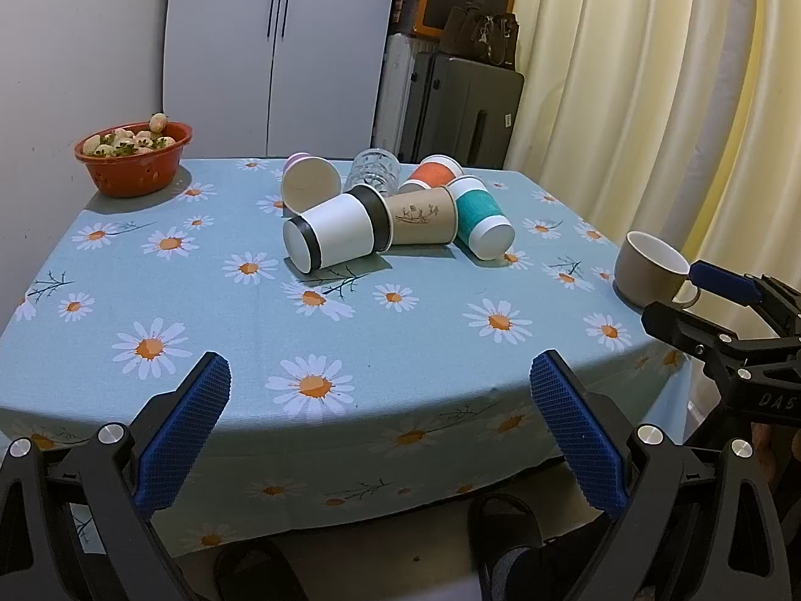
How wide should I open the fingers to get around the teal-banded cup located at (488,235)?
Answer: The estimated width of the teal-banded cup located at (488,235) is 5.7 cm.
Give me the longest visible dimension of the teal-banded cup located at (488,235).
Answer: End to end, the teal-banded cup located at (488,235) spans about 10.8 cm.
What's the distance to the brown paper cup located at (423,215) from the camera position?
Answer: From the viewpoint of this photo, the brown paper cup located at (423,215) is 40.5 cm away.
